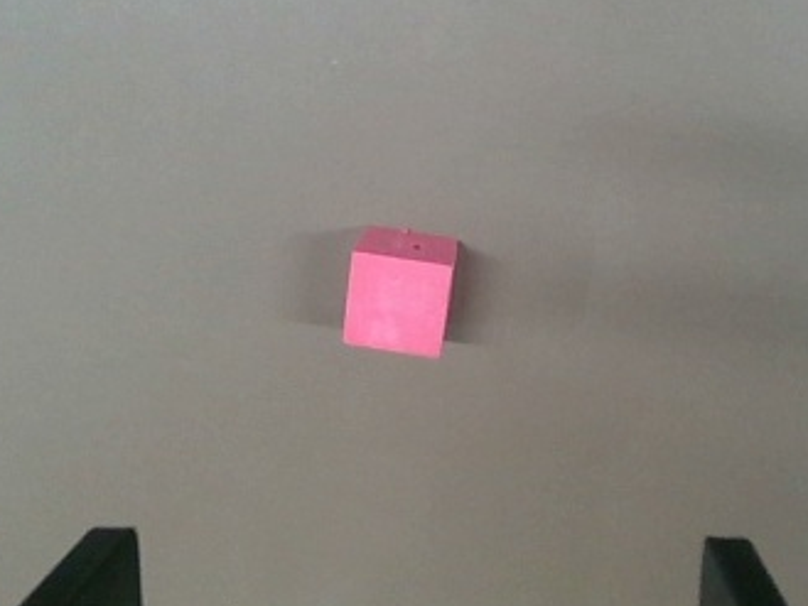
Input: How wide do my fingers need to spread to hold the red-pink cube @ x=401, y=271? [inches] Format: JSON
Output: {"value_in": 2.3}
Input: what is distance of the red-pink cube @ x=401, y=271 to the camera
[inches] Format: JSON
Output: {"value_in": 22.2}
